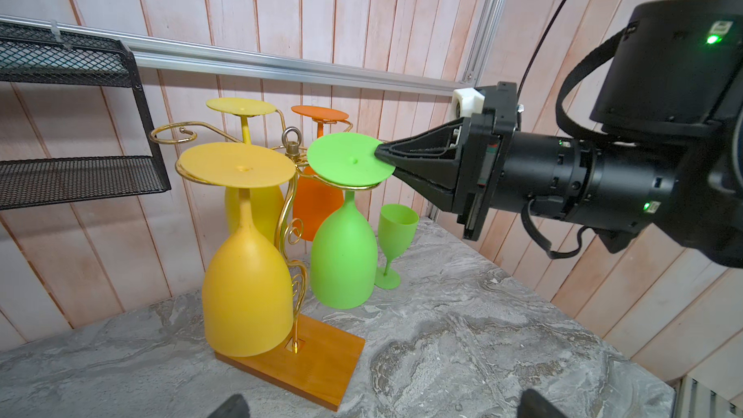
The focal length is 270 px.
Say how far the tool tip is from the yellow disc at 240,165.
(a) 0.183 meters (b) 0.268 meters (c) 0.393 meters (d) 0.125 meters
(a) 0.183 meters
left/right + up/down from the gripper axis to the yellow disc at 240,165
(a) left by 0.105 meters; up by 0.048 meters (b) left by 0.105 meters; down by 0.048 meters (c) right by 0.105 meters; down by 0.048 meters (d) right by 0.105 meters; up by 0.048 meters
(a) left by 0.105 meters; up by 0.048 meters
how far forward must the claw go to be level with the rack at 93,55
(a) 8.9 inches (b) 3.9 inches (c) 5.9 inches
(a) 8.9 inches
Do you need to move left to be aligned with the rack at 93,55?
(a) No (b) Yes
(b) Yes
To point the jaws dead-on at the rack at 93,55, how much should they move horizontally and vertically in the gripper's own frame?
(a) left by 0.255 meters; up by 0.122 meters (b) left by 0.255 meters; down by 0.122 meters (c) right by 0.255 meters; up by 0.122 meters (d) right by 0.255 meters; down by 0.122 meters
(a) left by 0.255 meters; up by 0.122 meters
